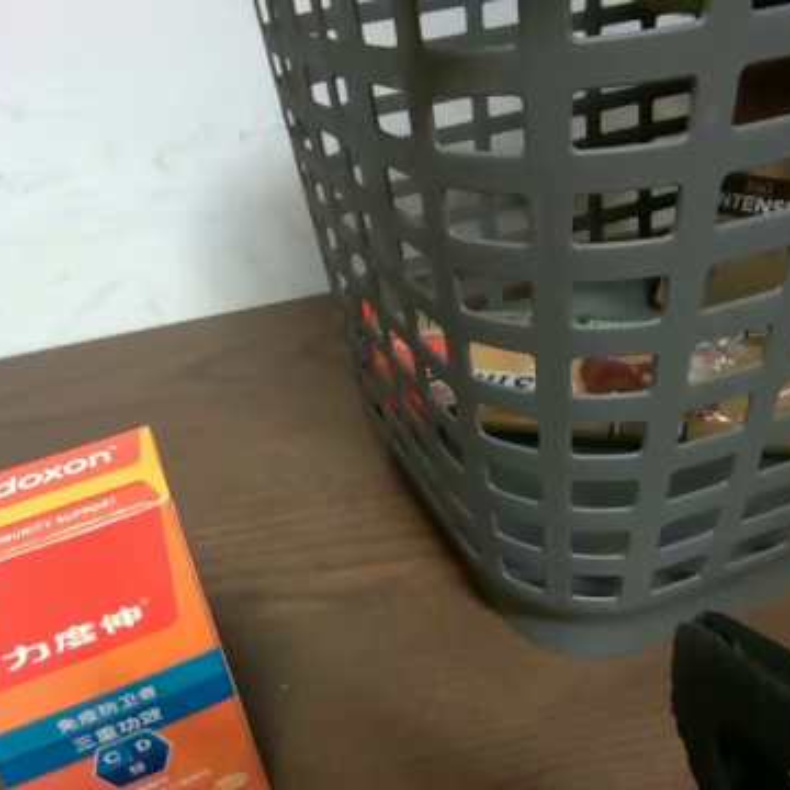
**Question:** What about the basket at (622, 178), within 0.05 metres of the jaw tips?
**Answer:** no

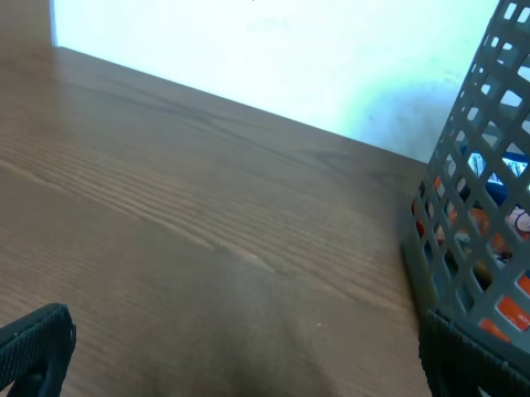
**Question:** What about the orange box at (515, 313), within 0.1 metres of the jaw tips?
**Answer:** no

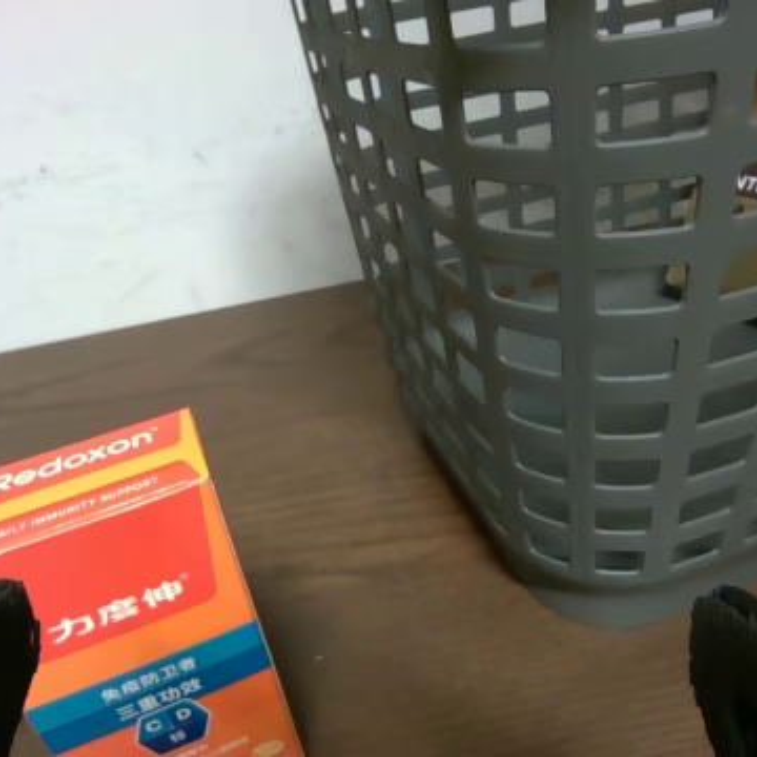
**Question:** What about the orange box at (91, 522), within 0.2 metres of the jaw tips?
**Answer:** yes

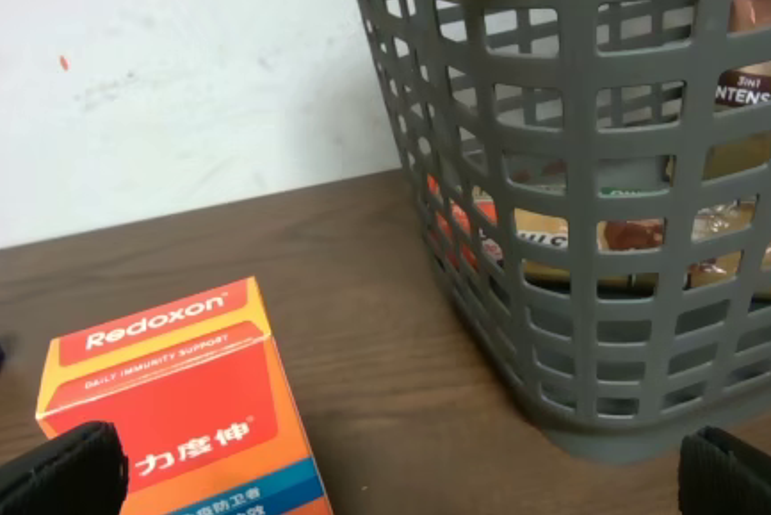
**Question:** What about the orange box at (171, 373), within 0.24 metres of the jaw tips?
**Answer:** yes

